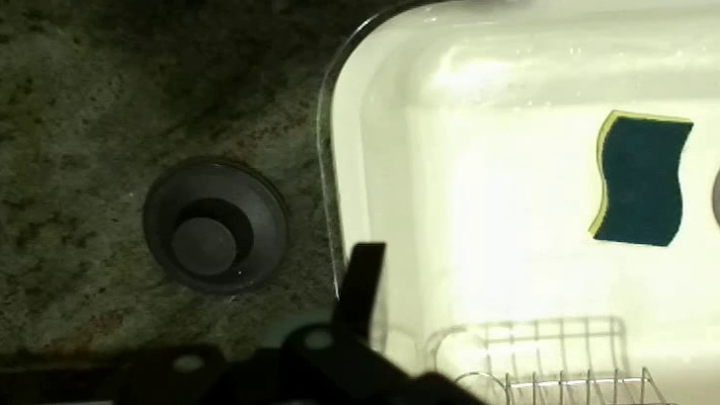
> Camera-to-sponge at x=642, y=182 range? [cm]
approximately 62.3 centimeters
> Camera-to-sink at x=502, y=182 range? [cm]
approximately 63.4 centimeters
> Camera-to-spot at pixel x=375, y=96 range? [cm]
approximately 48.6 centimeters
